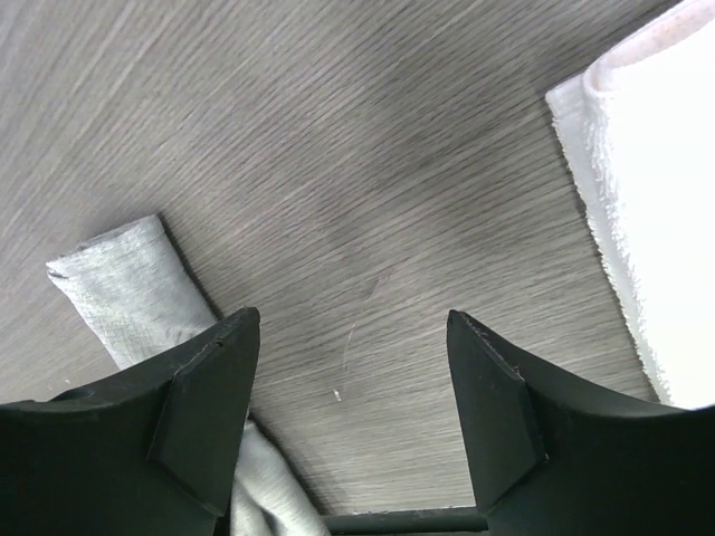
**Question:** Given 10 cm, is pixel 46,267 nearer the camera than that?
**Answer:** No

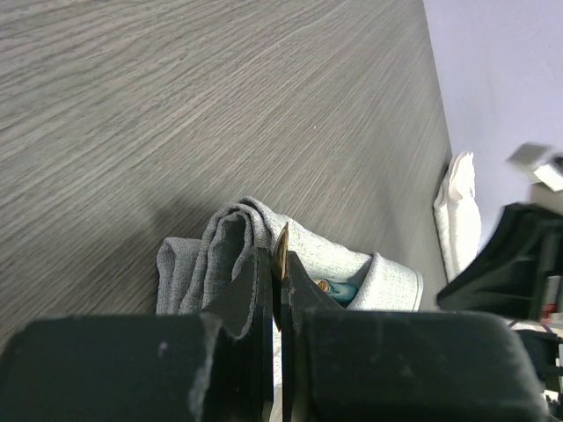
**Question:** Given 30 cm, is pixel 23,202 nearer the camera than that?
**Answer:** Yes

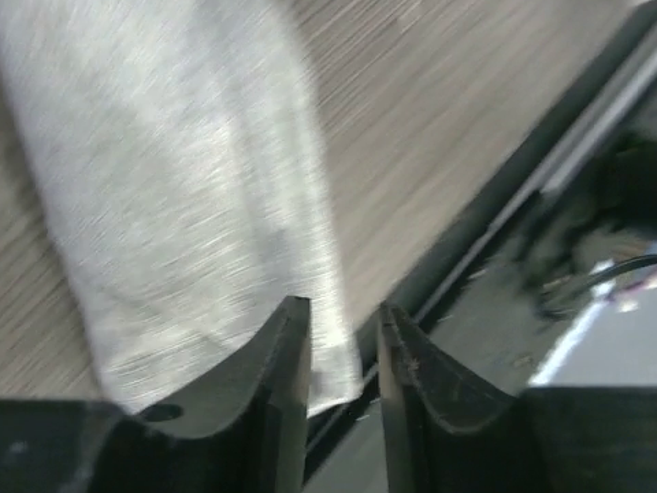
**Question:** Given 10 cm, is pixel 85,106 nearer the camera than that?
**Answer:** No

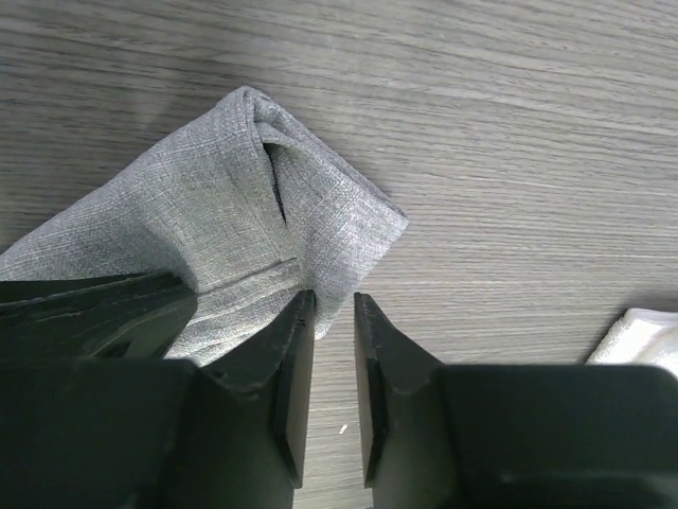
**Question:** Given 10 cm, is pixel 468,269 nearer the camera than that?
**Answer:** No

